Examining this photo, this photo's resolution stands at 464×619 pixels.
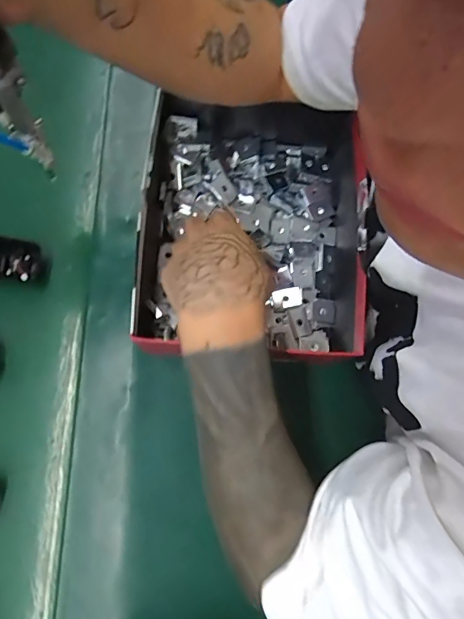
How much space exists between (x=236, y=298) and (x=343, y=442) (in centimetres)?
24.5

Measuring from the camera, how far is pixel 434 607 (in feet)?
0.60

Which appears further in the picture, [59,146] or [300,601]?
[59,146]

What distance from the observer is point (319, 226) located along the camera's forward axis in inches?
17.02

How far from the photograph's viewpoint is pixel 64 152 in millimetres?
500

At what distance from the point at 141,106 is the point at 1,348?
0.31 meters

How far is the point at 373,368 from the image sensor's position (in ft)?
1.09

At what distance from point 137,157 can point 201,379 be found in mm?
310

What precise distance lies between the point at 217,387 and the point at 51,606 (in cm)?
27.4

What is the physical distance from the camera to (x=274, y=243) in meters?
0.42

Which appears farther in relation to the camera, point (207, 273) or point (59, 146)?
point (59, 146)

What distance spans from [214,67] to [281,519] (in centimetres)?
33.2

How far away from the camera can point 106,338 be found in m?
0.41

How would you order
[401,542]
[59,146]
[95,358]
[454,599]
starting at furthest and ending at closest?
[59,146]
[95,358]
[401,542]
[454,599]

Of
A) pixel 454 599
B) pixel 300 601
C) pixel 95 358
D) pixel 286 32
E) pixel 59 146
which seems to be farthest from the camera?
pixel 59 146

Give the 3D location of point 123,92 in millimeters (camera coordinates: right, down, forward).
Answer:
(-125, -249, 471)

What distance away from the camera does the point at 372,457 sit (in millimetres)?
281

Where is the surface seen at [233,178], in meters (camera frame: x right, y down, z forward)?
(0.002, -0.134, 0.421)

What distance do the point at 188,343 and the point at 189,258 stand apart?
0.07 metres

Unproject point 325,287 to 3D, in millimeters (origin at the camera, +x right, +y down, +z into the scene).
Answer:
(96, -22, 419)

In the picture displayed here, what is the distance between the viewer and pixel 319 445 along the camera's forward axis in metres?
0.43

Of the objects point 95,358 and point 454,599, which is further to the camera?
point 95,358

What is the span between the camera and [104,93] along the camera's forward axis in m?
0.47
